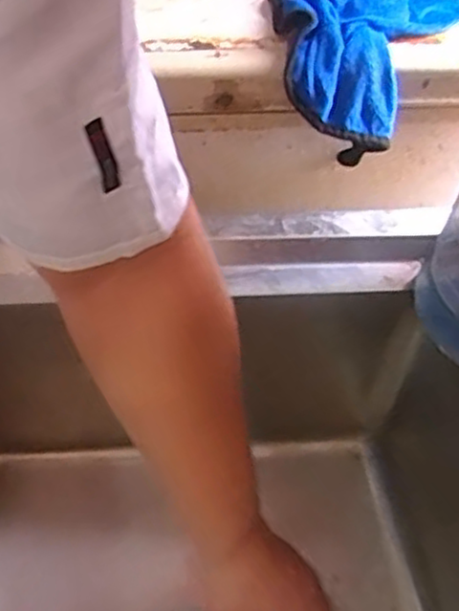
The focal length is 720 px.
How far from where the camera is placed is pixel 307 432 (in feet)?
2.560

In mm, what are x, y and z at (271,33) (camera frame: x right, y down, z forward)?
(35, -238, 620)

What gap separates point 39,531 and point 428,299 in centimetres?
43.6

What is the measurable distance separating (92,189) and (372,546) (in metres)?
0.542

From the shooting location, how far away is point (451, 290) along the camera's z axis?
1.862 feet

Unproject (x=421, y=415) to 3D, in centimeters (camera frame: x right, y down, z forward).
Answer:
(17.0, 9.6, 69.5)

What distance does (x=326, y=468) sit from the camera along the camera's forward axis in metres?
0.793

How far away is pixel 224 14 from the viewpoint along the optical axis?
2.112 ft

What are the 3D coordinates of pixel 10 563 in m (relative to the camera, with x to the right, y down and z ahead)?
(-0.212, 0.244, 0.698)

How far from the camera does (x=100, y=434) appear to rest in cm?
74.1

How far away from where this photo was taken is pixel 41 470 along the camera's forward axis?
75.9cm

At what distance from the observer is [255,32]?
627 millimetres

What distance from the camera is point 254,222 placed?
64.0 centimetres

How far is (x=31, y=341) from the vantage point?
753 millimetres
